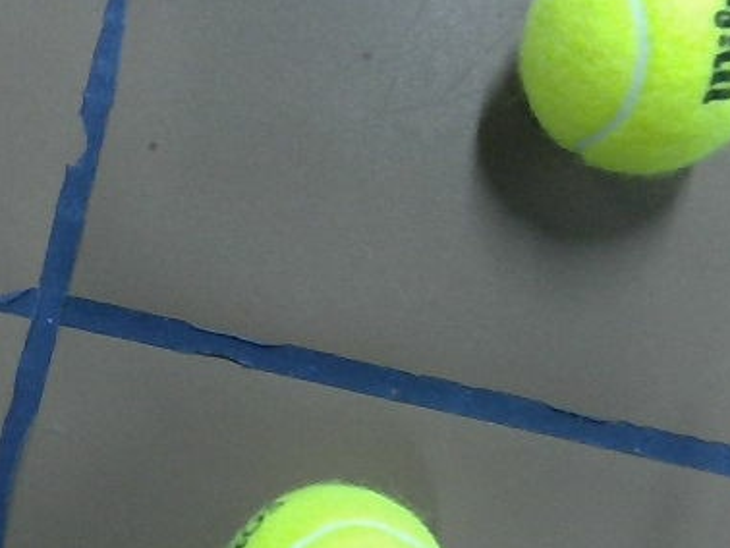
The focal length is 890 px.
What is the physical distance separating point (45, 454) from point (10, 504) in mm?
19

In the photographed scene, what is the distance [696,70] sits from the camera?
238 mm

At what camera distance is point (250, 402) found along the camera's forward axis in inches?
11.13

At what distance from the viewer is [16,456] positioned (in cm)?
27.7

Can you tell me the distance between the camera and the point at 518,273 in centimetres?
29.1

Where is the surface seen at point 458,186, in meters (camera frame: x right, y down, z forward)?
(0.030, -0.028, 0.293)

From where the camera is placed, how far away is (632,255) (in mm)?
294

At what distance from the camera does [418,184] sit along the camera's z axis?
0.29 metres

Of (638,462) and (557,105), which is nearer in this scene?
(557,105)

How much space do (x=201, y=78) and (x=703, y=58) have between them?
0.15 m

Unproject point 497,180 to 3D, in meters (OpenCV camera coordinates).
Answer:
(0.043, -0.030, 0.294)

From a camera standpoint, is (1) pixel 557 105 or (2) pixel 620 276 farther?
(2) pixel 620 276

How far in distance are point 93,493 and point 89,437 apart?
0.059ft

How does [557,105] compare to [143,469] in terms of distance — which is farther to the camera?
[143,469]

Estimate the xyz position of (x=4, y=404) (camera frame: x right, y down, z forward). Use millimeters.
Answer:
(-115, 42, 278)

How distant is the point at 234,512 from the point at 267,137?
4.77 inches

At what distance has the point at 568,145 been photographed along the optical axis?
0.875 ft

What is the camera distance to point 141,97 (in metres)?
0.29

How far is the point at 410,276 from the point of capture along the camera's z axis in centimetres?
28.9

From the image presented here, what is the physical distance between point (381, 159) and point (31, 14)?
12.4cm

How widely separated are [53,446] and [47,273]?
0.06 meters
